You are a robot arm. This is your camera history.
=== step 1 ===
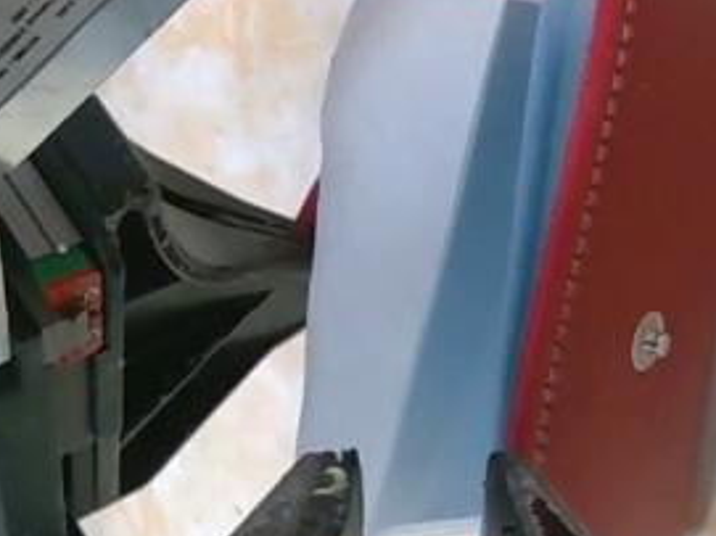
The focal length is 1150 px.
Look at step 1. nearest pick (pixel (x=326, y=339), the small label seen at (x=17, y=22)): the small label seen at (x=17, y=22)
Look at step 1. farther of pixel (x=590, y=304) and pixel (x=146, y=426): pixel (x=146, y=426)
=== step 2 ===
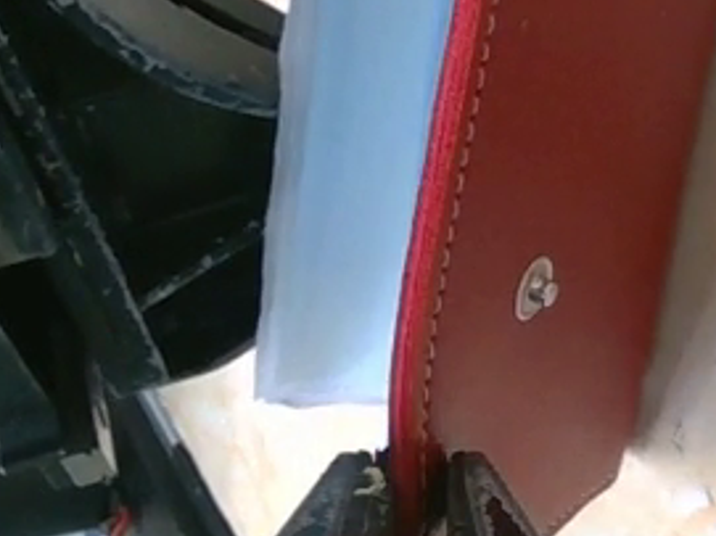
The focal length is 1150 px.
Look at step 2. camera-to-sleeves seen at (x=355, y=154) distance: 147 mm
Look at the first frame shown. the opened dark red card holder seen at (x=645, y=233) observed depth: 167 mm
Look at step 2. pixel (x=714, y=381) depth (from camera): 189 mm
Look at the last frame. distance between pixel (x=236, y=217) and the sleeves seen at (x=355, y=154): 52 mm
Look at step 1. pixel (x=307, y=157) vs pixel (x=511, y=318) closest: pixel (x=511, y=318)
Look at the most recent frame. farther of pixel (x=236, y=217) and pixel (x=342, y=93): pixel (x=236, y=217)
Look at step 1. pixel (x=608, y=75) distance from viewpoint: 149 mm
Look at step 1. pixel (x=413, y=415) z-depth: 161 mm
